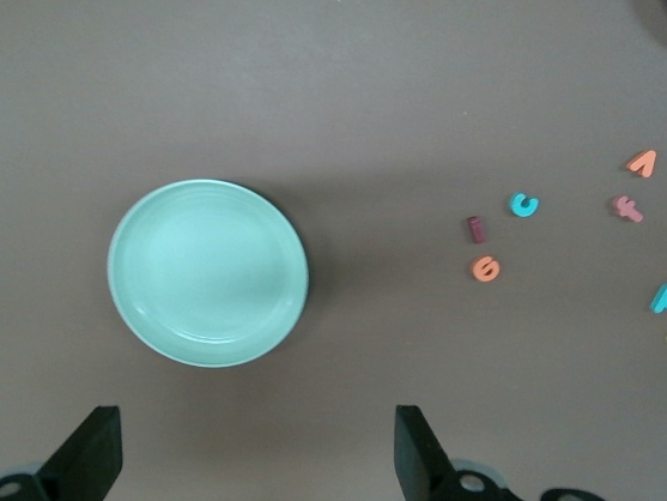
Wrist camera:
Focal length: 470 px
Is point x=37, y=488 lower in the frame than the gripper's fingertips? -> Yes.
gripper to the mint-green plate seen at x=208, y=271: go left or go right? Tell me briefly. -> Going by the photo, left.
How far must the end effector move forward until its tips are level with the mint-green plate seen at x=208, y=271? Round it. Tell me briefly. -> Around 0.32 meters to go.
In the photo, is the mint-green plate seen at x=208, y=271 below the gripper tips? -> No.
